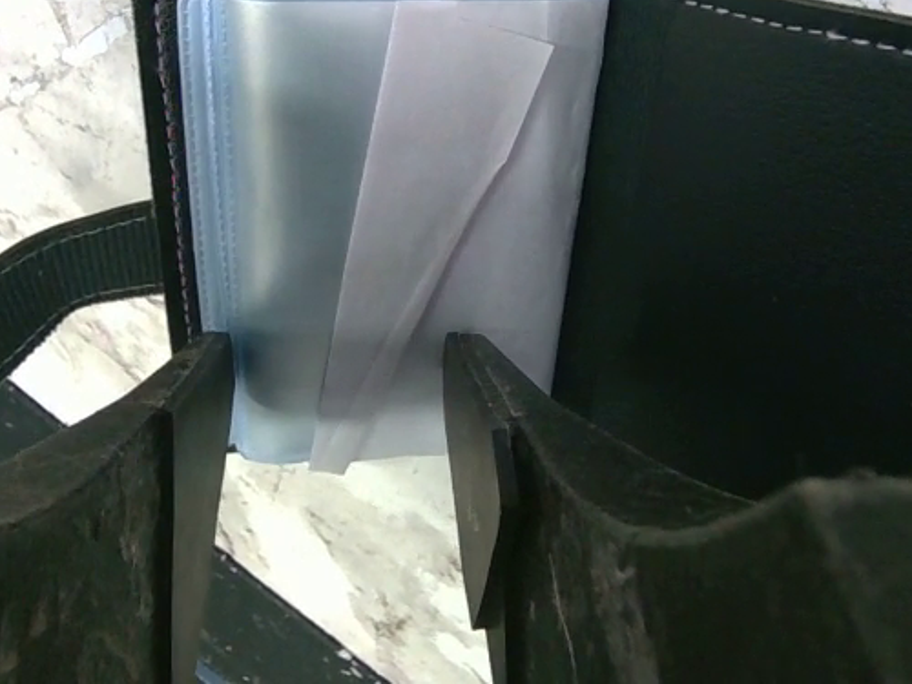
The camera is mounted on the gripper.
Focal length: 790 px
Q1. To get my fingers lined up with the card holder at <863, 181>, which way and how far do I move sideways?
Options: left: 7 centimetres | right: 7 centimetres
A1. right: 7 centimetres

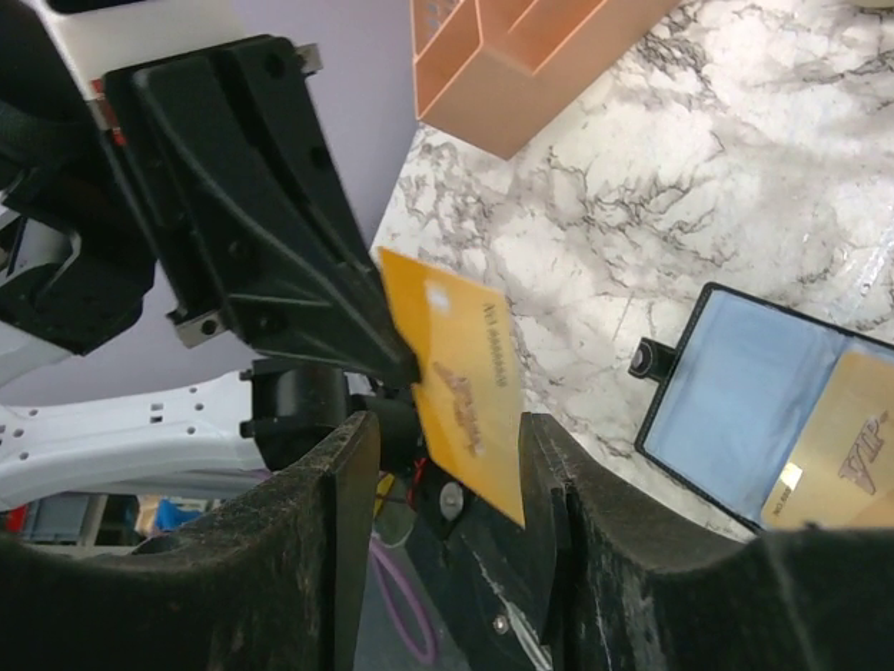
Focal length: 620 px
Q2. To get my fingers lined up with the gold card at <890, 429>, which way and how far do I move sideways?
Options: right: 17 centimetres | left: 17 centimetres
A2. right: 17 centimetres

